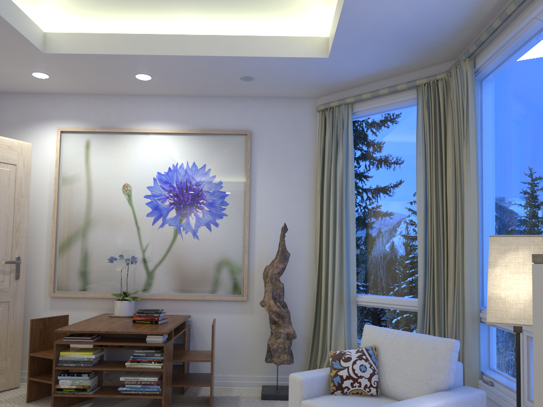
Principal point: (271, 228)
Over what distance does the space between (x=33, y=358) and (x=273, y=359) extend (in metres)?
1.80

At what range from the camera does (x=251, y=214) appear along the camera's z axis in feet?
13.3

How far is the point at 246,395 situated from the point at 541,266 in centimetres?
288

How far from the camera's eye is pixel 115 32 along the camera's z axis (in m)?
3.41

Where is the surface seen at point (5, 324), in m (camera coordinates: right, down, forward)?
(-2.12, 0.76, 3.73)

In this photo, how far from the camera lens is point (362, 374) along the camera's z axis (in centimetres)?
259

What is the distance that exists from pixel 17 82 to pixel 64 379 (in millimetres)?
2440

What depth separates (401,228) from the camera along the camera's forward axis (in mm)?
3560

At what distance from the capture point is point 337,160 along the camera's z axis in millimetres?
3810

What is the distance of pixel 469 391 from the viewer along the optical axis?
235cm

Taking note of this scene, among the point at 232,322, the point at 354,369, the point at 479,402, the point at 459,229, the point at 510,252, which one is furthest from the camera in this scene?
the point at 232,322

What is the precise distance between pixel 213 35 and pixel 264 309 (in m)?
2.19

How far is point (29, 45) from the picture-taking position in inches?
125

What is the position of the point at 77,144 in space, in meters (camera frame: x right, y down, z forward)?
(-1.69, -0.73, 4.08)

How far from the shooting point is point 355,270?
3.73 metres

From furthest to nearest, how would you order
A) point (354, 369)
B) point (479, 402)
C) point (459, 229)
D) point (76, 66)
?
point (76, 66), point (459, 229), point (354, 369), point (479, 402)

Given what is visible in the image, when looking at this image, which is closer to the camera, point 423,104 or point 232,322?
point 423,104

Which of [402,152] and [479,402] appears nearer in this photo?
[479,402]

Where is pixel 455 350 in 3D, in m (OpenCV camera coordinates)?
(0.93, 0.62, 2.38)

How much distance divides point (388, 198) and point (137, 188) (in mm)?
2115

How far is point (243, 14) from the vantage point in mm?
3282

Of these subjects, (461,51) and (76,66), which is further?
(76,66)

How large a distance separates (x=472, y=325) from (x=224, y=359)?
2046mm
